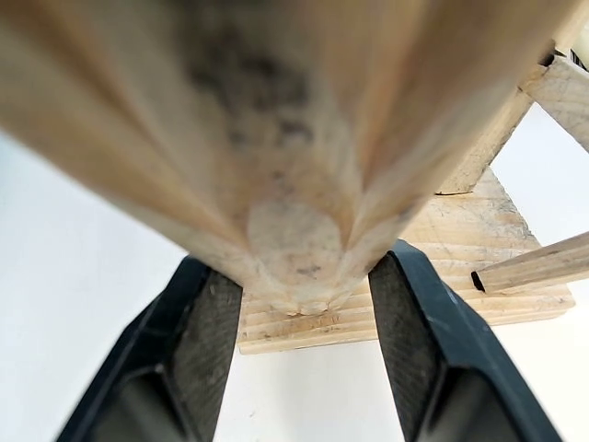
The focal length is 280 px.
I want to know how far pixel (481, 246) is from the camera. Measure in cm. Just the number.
17.4
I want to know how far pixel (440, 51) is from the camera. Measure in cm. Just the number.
3.7
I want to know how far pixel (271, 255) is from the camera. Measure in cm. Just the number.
6.4
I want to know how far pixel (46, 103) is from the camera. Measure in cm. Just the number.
4.1
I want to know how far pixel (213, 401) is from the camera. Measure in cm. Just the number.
6.9
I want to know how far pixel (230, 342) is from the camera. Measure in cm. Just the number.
7.6
